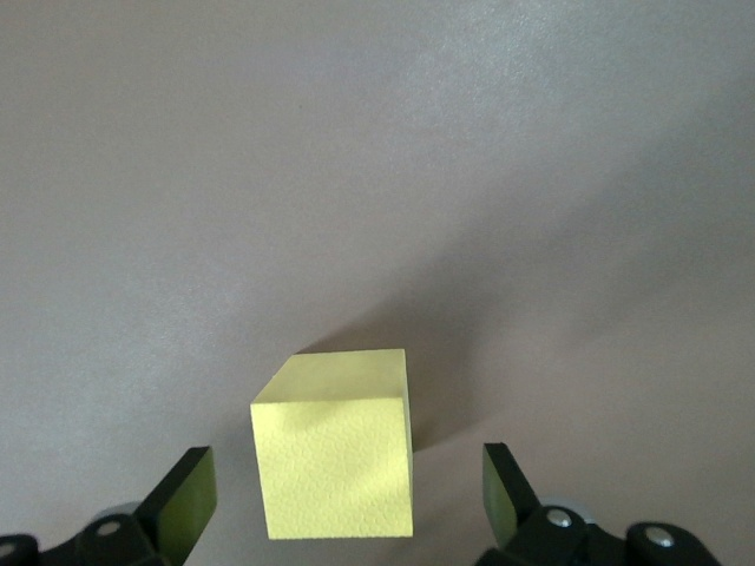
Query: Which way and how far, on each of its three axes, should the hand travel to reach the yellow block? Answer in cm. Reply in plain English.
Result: Looks like 0.7 centimeters to the left, 1.3 centimeters up and 0.3 centimeters forward.
